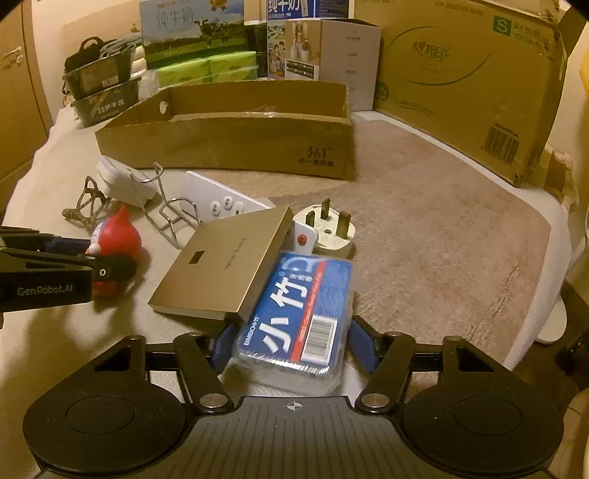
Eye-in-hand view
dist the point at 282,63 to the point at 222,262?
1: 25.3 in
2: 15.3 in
1: 25.3 in
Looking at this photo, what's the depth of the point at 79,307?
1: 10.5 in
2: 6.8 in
2: 6.8 in
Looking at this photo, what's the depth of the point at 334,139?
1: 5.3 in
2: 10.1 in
2: 10.1 in
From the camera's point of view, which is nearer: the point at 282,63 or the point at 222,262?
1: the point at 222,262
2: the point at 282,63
1: the point at 222,262
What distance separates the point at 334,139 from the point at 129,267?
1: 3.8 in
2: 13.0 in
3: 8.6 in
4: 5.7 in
3: 8.6 in
